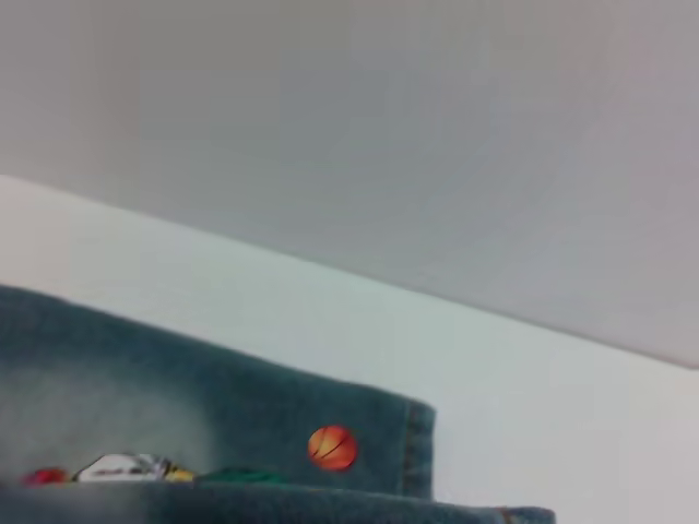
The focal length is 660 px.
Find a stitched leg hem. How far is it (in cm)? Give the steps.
Pixel: (417, 449)
Edge pixels: (405, 449), (433, 450)
Apparent span = √((433 - 405)² + (450 - 449)²) = 28 px
Physical span ≈ 1.6 cm
Depth = focal length × physical span / apparent span = 660 × 1.6 / 28 = 37.7 cm
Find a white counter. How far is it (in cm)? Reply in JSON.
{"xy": [523, 360], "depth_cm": 45.9}
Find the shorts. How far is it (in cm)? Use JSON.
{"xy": [163, 393], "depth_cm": 38.0}
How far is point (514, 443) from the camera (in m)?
0.402
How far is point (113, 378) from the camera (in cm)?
38.0
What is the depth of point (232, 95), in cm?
41.9
